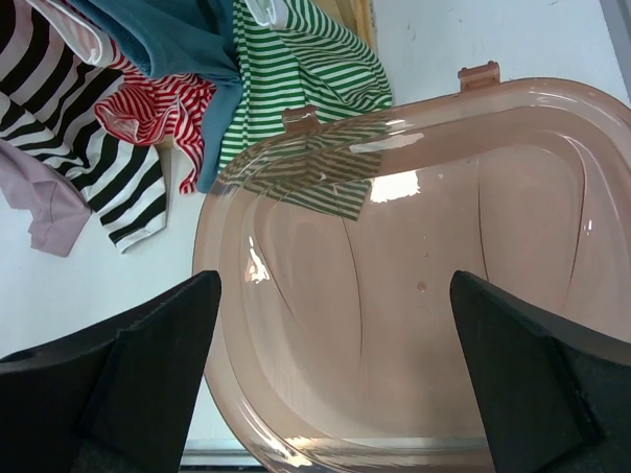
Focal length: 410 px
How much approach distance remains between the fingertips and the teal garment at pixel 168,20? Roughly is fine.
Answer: The teal garment at pixel 168,20 is 12 inches ahead.
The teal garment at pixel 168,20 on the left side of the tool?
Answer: Yep
